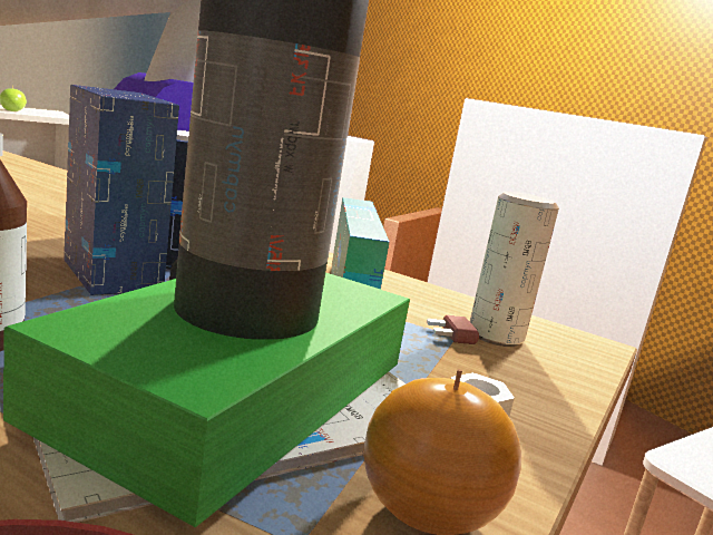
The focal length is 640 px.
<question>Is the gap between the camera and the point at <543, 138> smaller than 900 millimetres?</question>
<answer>no</answer>
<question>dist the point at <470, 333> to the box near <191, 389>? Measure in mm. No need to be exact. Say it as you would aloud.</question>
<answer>three hundred thirty-four millimetres</answer>
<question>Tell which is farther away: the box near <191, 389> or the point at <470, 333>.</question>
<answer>the point at <470, 333></answer>
